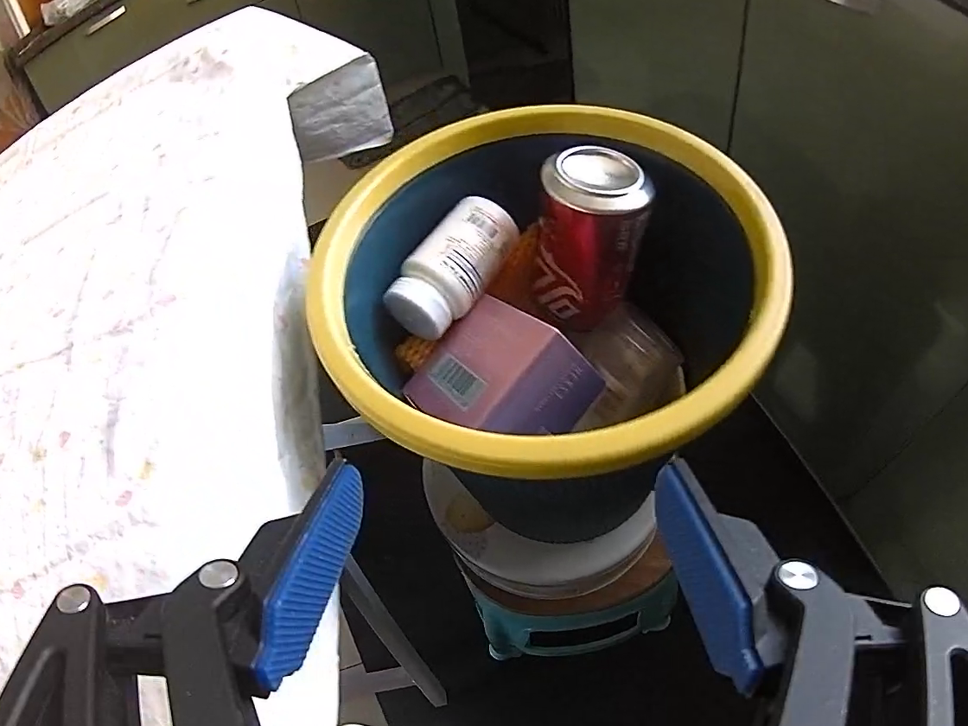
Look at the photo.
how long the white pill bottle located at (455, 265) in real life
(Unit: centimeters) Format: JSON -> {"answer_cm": 9}
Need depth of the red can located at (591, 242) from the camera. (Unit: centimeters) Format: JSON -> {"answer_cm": 29}
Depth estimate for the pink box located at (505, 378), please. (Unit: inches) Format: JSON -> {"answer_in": 10}
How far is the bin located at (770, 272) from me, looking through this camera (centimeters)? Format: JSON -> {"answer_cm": 22}
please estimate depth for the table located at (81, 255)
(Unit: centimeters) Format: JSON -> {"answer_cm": 23}
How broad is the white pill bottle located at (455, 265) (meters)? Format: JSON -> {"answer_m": 0.05}
